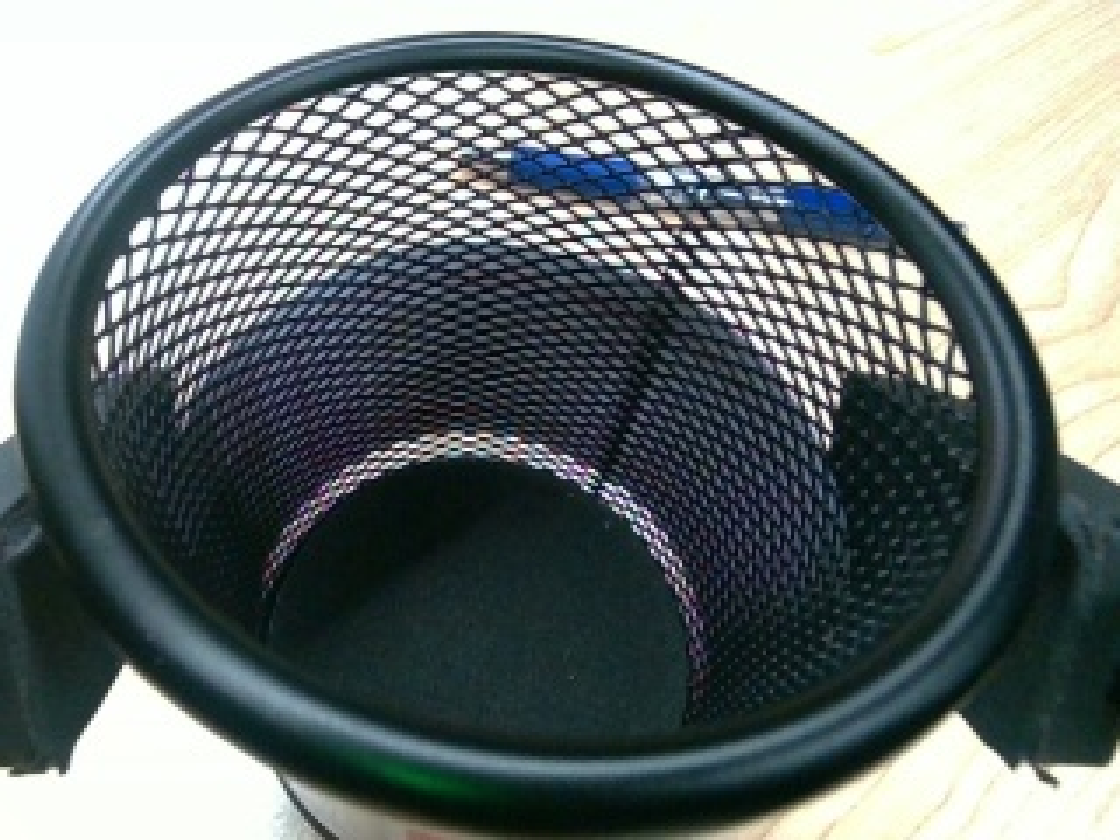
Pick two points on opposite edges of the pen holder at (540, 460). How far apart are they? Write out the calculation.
Real span ~ 9.0 cm
Edges: (23, 440), (1051, 427)
Apparent span = sqrt((1051 - 23)**2 + (440 - 427)**2) = 1028 px
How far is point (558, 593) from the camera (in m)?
0.13
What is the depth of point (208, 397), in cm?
10.3
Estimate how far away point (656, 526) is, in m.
0.14
